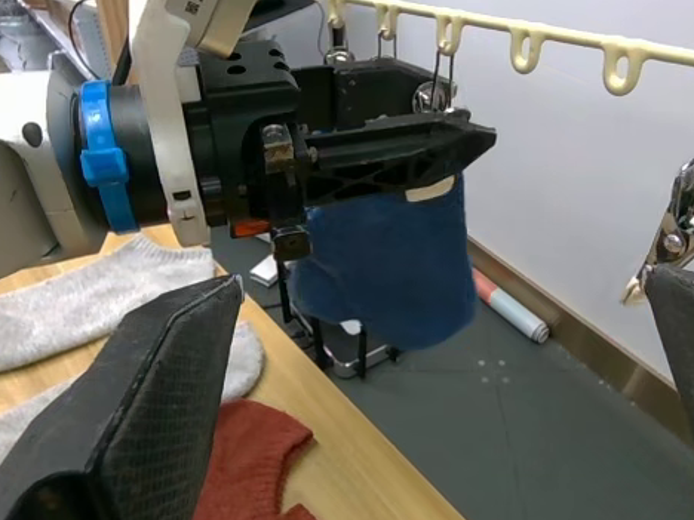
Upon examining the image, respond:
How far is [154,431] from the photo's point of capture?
0.072 m

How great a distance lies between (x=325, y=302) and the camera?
1.050 feet

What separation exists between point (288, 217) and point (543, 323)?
1.149 m

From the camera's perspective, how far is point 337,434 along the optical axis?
35.3cm

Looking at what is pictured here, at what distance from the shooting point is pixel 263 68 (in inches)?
7.21

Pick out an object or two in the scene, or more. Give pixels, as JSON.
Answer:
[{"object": "blue sock", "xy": [383, 252]}]

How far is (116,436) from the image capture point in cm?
6.4

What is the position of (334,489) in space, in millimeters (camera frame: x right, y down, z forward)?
(-7, 126, 326)

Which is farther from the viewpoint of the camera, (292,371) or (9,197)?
(292,371)

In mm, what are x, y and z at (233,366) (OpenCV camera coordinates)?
(-74, 69, 388)

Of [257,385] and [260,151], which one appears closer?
[260,151]

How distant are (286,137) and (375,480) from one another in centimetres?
22.4

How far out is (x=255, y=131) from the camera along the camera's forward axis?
0.180 m

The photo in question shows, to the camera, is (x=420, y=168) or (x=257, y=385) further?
(x=257, y=385)

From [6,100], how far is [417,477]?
0.888 ft

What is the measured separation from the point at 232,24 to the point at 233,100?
0.86 inches

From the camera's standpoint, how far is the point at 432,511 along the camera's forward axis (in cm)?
31.3

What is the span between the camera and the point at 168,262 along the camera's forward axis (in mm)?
469
